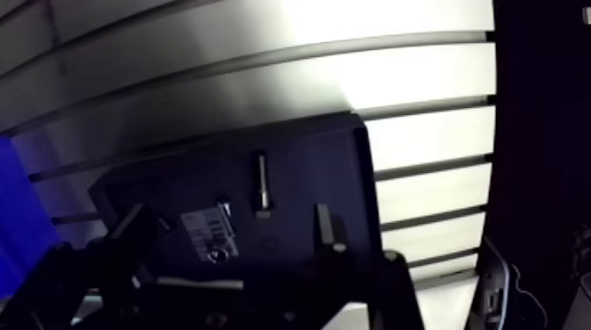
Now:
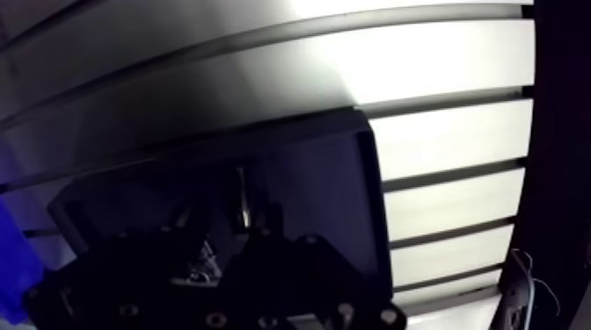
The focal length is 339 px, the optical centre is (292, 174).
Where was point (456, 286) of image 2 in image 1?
[437, 268]
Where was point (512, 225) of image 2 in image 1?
[483, 213]
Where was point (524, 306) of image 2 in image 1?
[501, 289]
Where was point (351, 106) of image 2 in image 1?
[348, 111]
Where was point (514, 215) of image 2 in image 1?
[484, 204]
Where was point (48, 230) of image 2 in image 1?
[79, 216]
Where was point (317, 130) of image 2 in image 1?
[324, 127]
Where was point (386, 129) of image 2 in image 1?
[378, 129]
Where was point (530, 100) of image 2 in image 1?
[493, 106]
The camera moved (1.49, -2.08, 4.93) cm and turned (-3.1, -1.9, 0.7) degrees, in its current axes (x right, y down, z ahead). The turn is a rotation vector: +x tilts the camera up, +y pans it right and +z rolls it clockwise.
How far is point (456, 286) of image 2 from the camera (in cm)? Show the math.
Same point in image 1: (437, 268)
Lens distortion: too large to triangulate
Depth: about 24.9 cm
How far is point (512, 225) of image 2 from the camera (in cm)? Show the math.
Same point in image 1: (483, 213)
Lens distortion: too large to triangulate
Depth: about 21.6 cm
